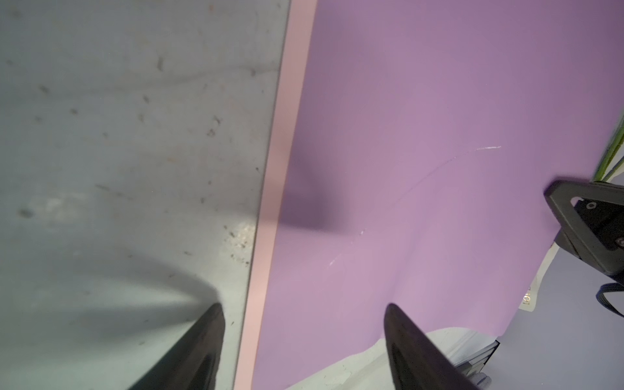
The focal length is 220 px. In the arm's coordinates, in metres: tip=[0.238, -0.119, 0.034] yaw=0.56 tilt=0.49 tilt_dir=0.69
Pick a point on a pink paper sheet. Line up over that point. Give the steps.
Pink paper sheet: pixel (462, 100)
Going straight down, the gripper lands at: (284, 282)
Offset right in the image ~ 0.098 m
Offset up in the image ~ 0.080 m
Image right, in the arm's axes = (cos(yaw), sin(yaw)) = (cos(0.56), sin(0.56)) = (0.847, 0.531)
Image up, in the arm's axes = (-sin(yaw), cos(yaw)) = (-0.531, 0.847)
Move = offset right * image right + offset up * image up = 0.098 * (0.847, 0.531) + 0.080 * (-0.531, 0.847) = (0.041, 0.120) m
Target = tip + move = (0.238, -0.119) + (0.041, 0.120) = (0.279, 0.001) m
Length of the move = sqrt(0.041**2 + 0.120**2) = 0.127 m
Lined up to begin with (within 0.02 m)? 0.127 >= 0.02, so no
